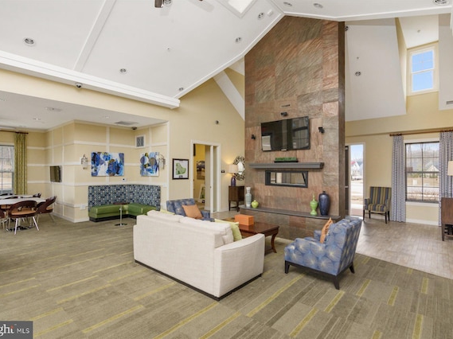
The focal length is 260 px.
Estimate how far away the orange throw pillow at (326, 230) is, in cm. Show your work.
Edge pixels: (331, 218), (319, 242)
Real size ≈ 36.2 cm
Size in pixels = √((331 − 319)² + (242 − 218)²) = 27 px
Depth = focal length × real size ÷ size in pixels = 260 × 36.2 ÷ 27 = 348.6 cm
